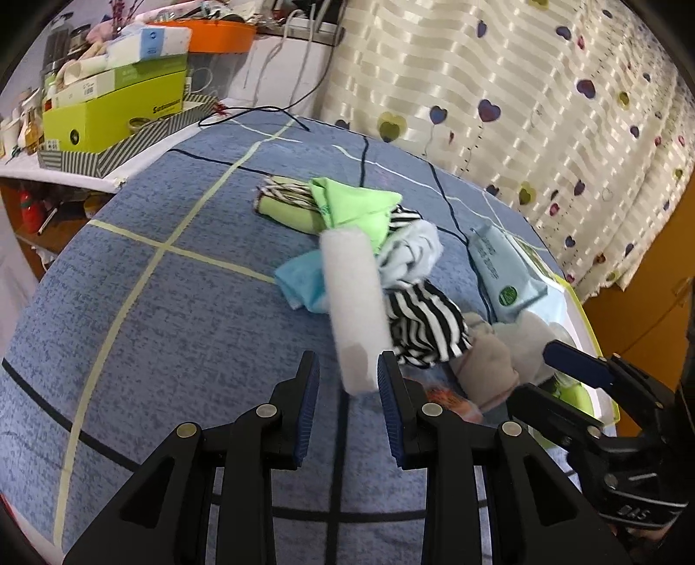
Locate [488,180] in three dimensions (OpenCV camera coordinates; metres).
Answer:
(0.403, -0.315, 0.631)

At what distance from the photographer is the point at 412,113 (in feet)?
1.61

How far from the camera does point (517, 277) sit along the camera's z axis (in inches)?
10.12

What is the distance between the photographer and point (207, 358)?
148 mm

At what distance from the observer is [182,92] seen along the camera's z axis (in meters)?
0.35

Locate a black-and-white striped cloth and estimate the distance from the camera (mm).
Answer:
(421,326), 155 mm

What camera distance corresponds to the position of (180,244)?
190 millimetres

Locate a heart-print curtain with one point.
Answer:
[521,87]

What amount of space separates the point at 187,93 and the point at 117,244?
468mm

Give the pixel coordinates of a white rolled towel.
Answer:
(354, 304)

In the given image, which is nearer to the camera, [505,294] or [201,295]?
[201,295]

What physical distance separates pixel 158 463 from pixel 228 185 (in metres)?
0.28

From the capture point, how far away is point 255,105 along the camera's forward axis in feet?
1.82

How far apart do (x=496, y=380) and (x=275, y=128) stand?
490 millimetres

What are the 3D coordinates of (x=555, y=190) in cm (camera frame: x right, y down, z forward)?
(63.7, -30.8, 57.8)

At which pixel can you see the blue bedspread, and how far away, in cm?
(173,330), 14.8 cm

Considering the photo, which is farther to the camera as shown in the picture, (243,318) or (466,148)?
(466,148)

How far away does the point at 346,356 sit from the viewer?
0.487 ft

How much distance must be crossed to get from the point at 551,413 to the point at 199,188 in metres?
0.34

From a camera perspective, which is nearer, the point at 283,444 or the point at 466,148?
the point at 283,444

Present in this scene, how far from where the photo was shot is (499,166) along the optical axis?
1.931ft

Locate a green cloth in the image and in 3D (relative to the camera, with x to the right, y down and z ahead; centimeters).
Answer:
(352, 204), at (0.6, -7.5, 22.1)
